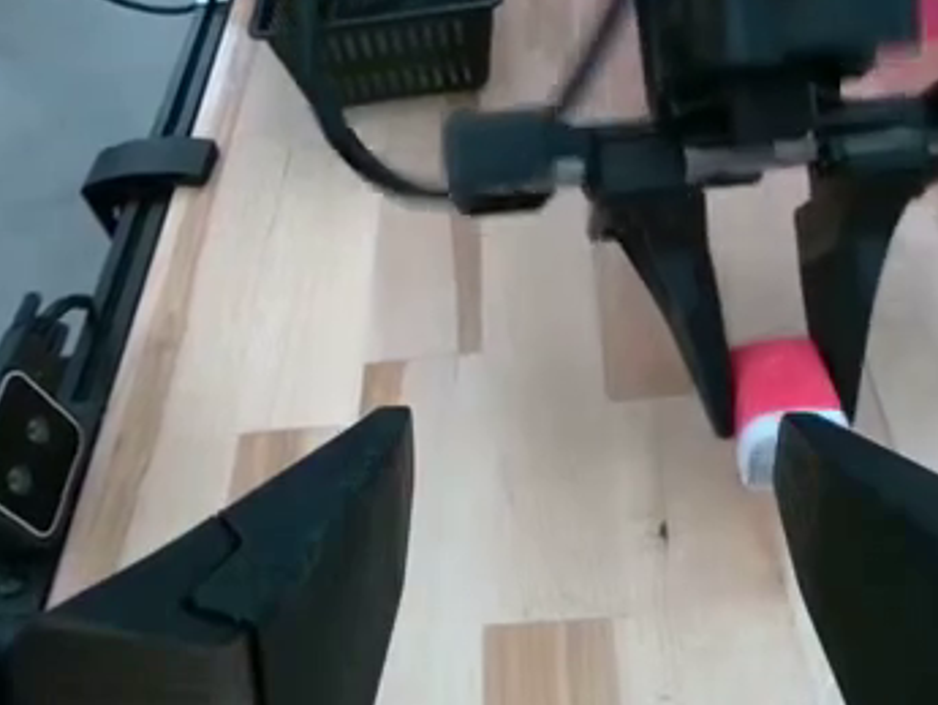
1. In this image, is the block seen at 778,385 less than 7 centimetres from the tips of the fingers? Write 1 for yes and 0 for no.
0
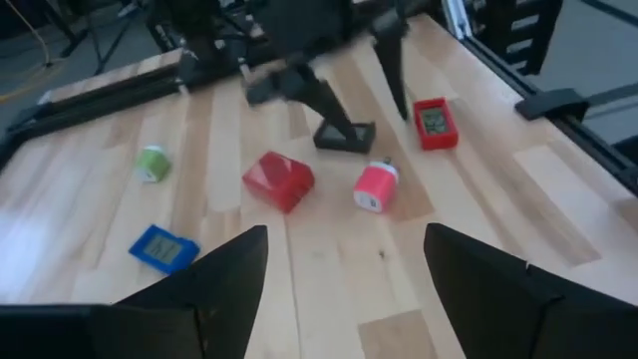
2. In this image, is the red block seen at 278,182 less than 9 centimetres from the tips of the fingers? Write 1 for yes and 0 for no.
0
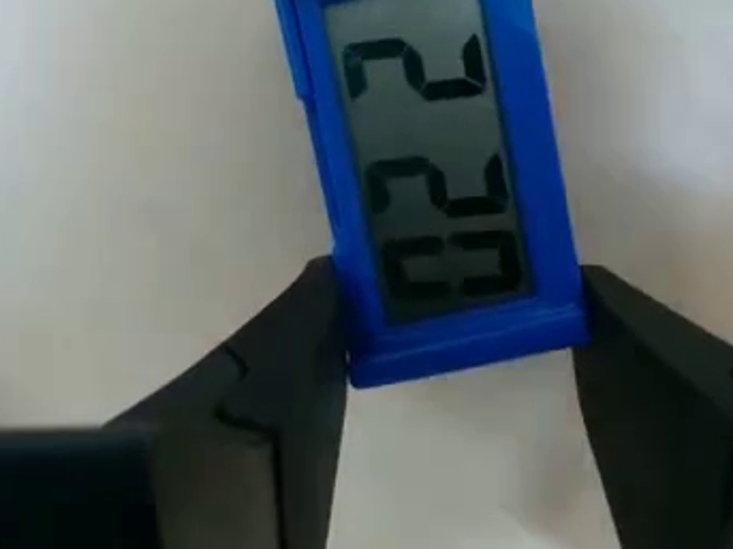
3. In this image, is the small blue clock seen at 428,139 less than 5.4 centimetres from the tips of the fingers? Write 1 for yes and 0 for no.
1
